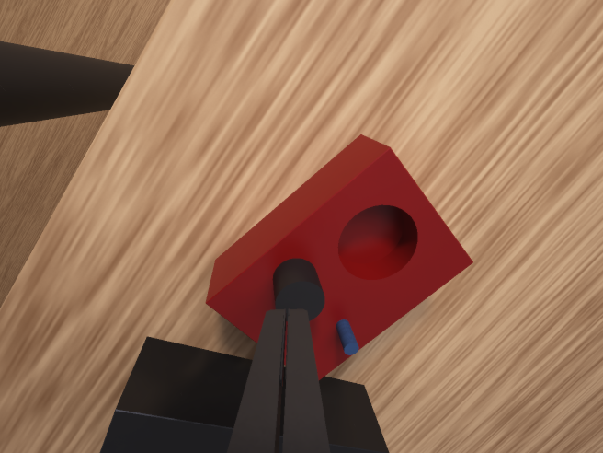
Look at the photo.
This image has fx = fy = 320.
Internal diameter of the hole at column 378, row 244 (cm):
5
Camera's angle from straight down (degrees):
25
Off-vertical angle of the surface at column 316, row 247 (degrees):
90
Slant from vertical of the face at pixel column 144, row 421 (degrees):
90
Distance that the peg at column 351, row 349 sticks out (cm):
2
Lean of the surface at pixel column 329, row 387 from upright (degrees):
0
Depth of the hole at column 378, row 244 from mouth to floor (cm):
2
